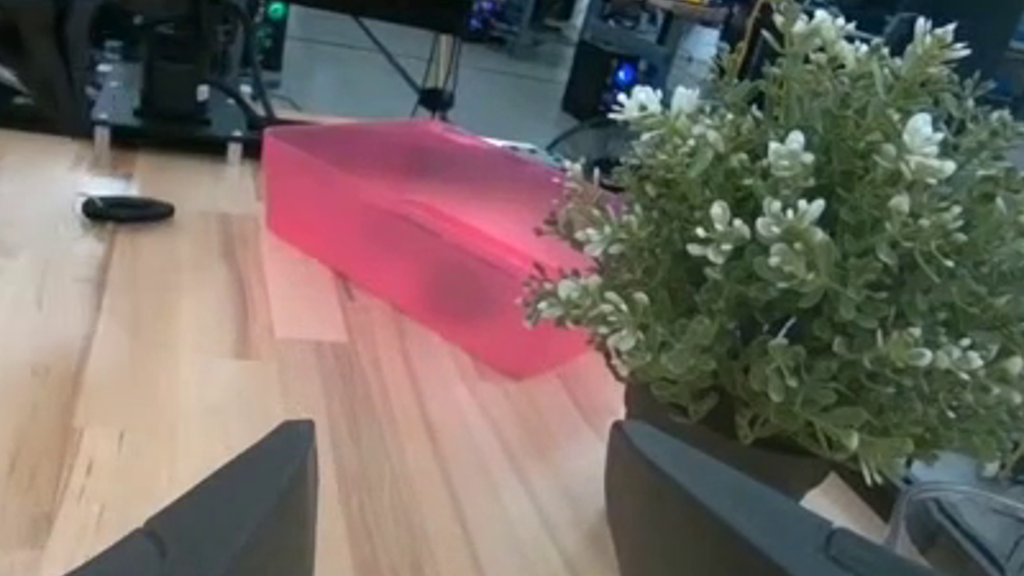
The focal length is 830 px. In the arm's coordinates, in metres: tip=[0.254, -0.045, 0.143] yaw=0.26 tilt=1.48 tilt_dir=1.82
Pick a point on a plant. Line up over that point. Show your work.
Plant: pixel (846, 282)
Spot straight below the gripper: below the image
Offset right in the image ≈ 0.120 m
Offset up in the image ≈ 0.124 m
Image right, in the arm's axes = (cos(yaw), sin(yaw)) = (cos(0.26), sin(0.26)) = (0.966, 0.257)
Image up, in the arm's axes = (-sin(yaw), cos(yaw)) = (-0.257, 0.966)
Move = offset right · image right + offset up · image up = 0.120 · (0.966, 0.257) + 0.124 · (-0.257, 0.966) = (0.084, 0.151) m
Target = tip + move = (0.254, -0.045) + (0.084, 0.151) = (0.338, 0.106) m
Length of the move = √(0.084² + 0.151²) = 0.173 m
Lined up already (within 0.02 m)? 0.173 ≥ 0.02, so no
